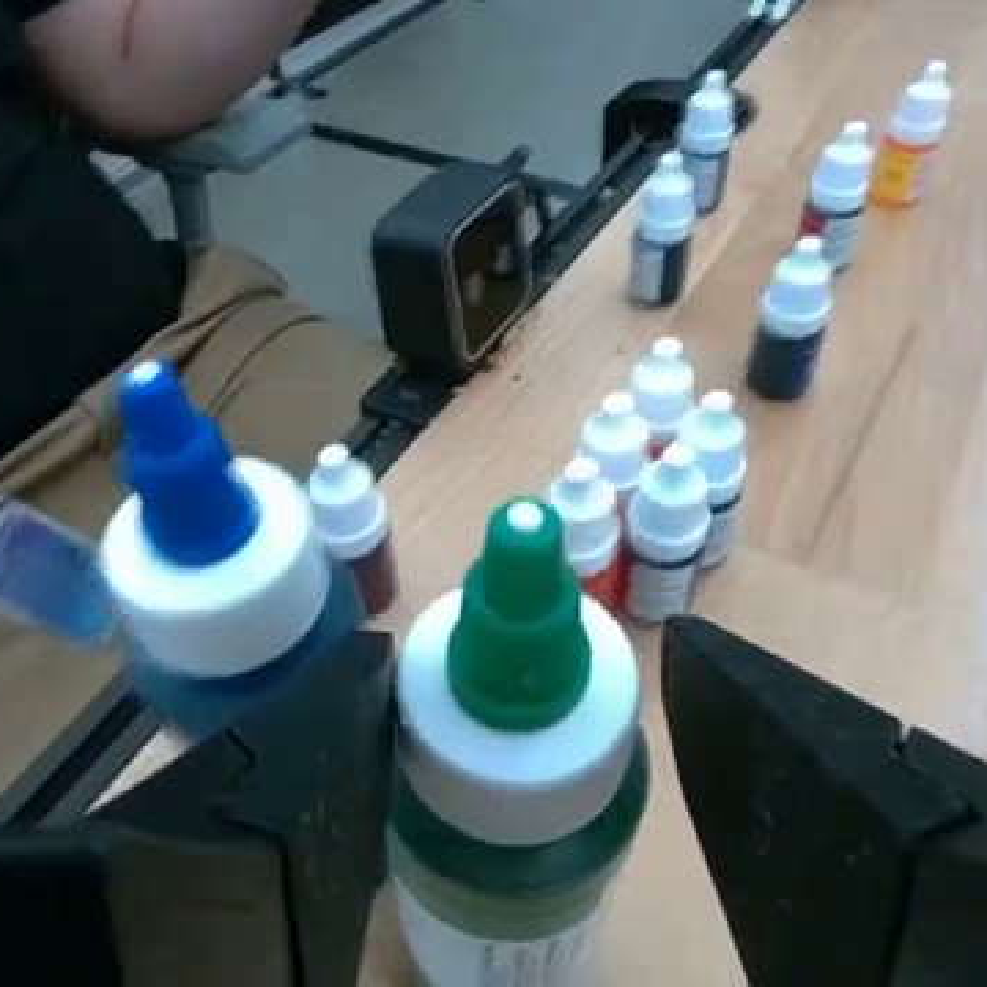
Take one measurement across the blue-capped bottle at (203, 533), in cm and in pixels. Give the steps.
Actual span ≈ 2.6 cm
Edge pixels: (108, 585), (296, 483)
Span in the image = sqrt((296 - 108)^2 + (585 - 483)^2) = 214 px
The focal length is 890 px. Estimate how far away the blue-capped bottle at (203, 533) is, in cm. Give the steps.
Depth = focal length * actual span / span in the image = 890 * 2.6 / 214 = 10.8 cm
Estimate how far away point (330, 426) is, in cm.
56.9
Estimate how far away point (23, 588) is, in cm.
51.4
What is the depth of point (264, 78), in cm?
71.2
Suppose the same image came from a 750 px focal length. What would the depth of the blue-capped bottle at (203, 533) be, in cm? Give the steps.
Depth = focal length * actual span / span in the image = 750 * 2.6 / 214 = 9.1 cm
